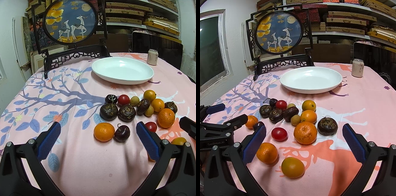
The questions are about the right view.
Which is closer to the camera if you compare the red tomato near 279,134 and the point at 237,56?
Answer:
red tomato near 279,134
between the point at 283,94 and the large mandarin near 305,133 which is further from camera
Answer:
point at 283,94
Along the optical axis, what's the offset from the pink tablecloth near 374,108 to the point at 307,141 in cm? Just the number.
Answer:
-5.1
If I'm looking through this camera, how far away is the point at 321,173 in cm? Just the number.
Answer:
11.2
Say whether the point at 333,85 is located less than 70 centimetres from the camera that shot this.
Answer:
Yes
